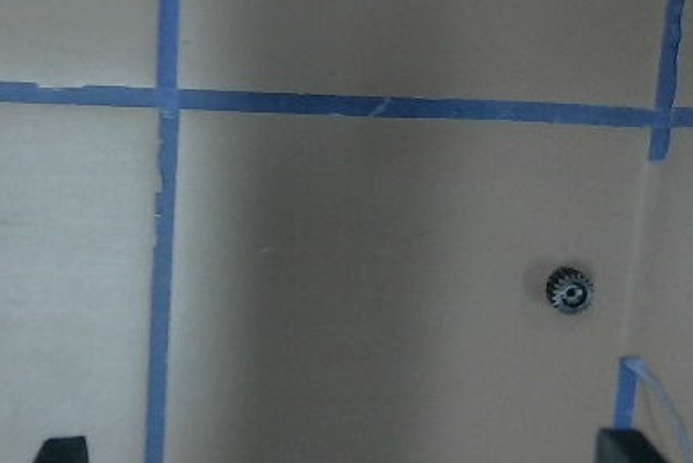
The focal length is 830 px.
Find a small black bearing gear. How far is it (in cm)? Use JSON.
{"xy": [567, 285], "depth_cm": 41.4}
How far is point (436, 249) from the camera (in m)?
0.416
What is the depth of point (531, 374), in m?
0.427
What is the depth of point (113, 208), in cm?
41.2
